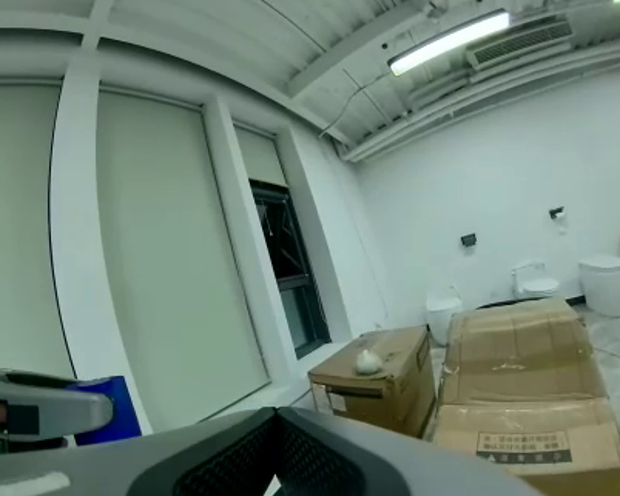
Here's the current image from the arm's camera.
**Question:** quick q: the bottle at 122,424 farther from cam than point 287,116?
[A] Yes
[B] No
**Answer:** [B] No

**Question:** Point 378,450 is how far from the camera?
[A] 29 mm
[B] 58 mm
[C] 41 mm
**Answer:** [B] 58 mm

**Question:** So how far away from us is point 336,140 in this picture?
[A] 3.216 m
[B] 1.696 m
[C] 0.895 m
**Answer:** [A] 3.216 m

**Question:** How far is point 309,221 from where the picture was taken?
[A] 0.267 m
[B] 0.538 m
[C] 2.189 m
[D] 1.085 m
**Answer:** [C] 2.189 m

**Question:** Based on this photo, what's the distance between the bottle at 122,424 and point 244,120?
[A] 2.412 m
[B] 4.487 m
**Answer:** [A] 2.412 m

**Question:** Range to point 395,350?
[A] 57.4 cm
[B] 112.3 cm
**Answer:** [B] 112.3 cm

